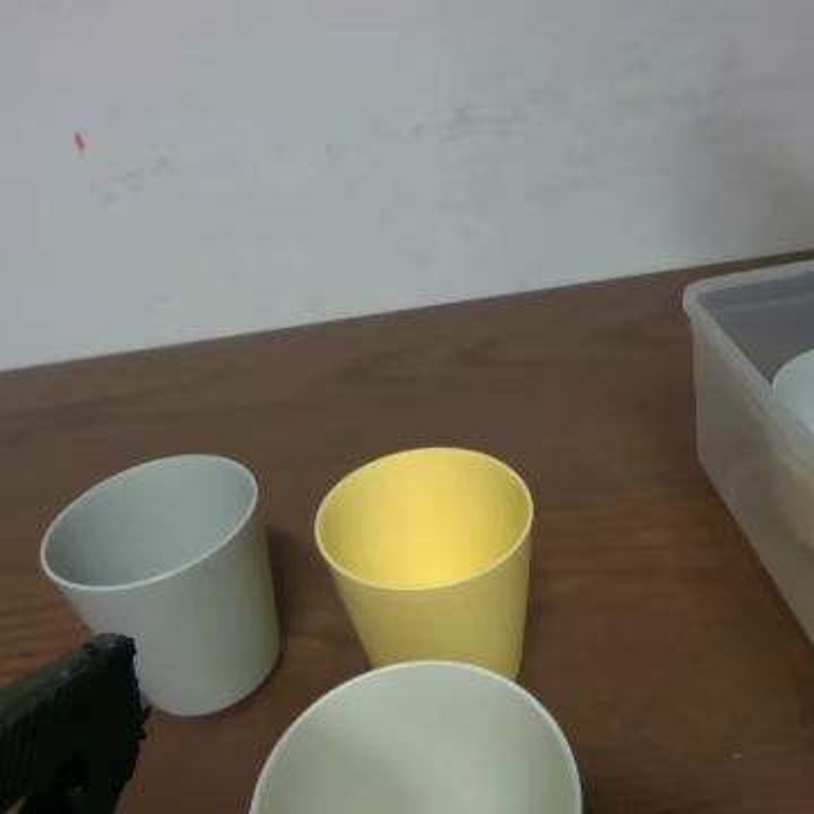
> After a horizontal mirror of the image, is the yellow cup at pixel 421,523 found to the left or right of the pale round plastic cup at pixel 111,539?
Left
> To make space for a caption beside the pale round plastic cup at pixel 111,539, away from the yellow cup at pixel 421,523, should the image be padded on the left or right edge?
Left
